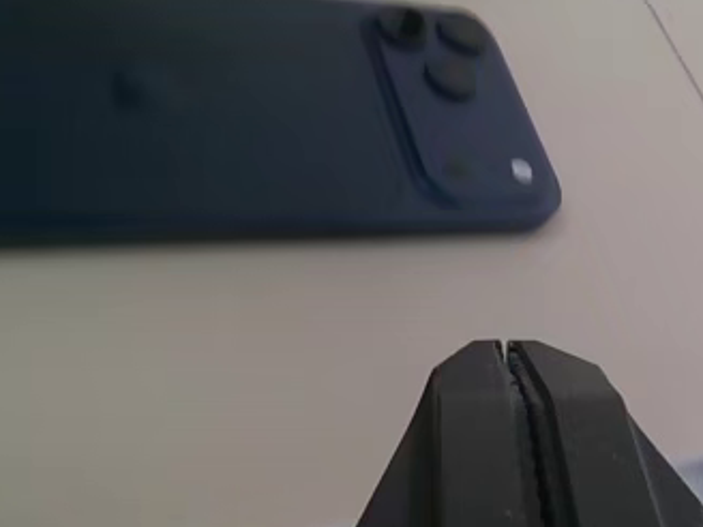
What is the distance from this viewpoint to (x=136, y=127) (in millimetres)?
200

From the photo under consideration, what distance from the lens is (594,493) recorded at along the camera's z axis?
0.211ft

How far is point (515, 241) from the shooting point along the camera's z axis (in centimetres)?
23.3

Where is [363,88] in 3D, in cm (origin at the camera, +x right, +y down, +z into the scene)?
(0.4, -4.6, 23.0)

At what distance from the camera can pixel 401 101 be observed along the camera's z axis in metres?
0.23

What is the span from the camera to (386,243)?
0.22 m

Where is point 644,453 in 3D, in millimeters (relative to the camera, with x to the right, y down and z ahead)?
(25, 16, 71)

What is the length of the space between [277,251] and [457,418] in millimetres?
135

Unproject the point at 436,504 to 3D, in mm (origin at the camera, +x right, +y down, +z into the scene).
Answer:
(7, 19, 64)

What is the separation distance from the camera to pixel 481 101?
0.24m

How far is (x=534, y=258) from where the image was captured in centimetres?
23.2

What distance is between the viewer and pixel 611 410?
0.07m

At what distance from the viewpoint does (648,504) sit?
64mm

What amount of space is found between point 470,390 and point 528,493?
13mm
